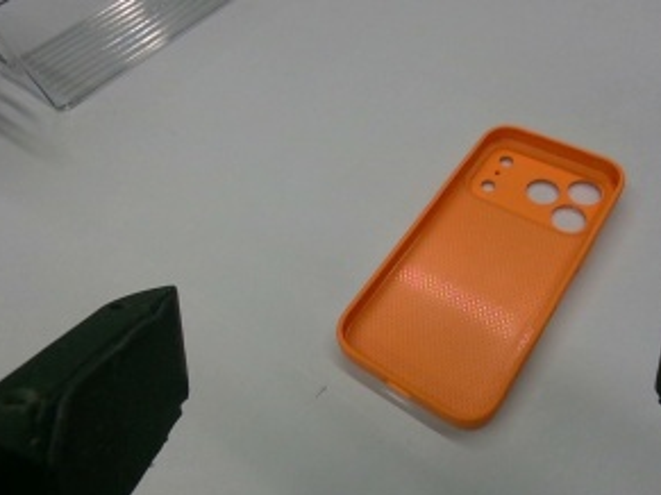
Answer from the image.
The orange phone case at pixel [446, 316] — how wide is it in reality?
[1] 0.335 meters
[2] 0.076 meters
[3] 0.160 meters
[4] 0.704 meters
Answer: [2] 0.076 meters
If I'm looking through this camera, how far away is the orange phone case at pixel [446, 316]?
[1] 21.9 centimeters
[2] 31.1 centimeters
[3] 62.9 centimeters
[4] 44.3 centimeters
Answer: [1] 21.9 centimeters
